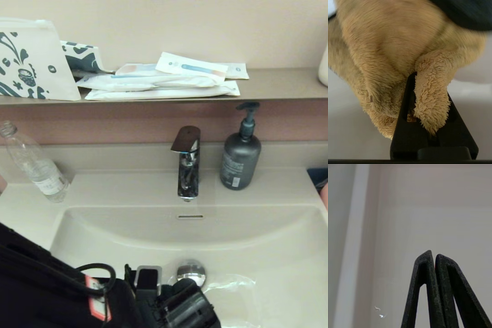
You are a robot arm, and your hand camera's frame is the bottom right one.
1. Of the surface at (420, 189) and the surface at (389, 266), which lies nearer to the camera?
surface at (389, 266)
2. Taking depth into account, what's the distance between the surface at (445, 234) and the surface at (348, 251) in millimeters?
126
3. The surface at (445, 234) is less than 600 mm from camera, true? Return a boolean.
True
4. What is the true 3D distance from the surface at (389, 266) to the surface at (477, 165) in millimeters?
202
